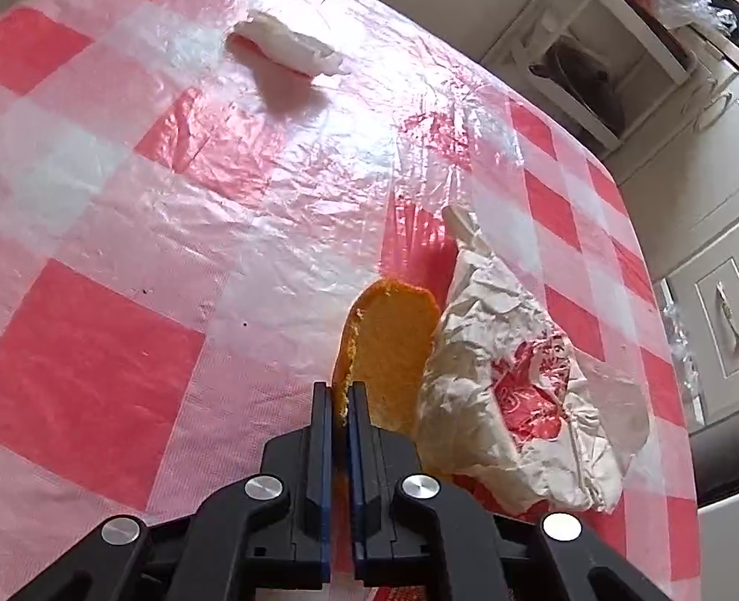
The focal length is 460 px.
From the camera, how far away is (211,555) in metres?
0.061

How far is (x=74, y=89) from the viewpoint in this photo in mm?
144

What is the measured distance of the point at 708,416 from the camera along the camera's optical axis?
62.4 centimetres

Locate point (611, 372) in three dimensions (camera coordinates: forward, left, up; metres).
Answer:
(0.242, -0.143, -0.043)

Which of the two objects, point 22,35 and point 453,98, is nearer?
point 22,35

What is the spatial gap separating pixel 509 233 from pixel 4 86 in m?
0.269

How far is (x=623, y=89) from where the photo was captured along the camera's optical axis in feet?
3.549

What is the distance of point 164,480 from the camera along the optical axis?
0.339 ft

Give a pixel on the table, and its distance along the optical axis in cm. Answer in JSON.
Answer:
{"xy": [72, 273], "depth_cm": 11.5}

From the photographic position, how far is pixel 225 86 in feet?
0.635

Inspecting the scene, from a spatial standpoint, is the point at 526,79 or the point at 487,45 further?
the point at 487,45

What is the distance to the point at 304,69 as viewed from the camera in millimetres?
227

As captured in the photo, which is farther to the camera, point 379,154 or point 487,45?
point 487,45

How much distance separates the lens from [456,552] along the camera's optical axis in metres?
0.064

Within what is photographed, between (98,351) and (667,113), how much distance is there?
4.154 feet

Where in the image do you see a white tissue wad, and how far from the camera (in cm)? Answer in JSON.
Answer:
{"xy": [289, 45], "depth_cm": 21.6}

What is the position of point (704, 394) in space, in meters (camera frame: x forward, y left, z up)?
(0.646, -0.601, -0.173)

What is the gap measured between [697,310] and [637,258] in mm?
521

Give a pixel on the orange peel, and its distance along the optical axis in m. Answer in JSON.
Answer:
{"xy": [392, 355], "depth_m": 0.129}

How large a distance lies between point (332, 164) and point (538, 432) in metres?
0.144

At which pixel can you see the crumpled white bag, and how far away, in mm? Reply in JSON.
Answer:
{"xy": [512, 392], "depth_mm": 144}
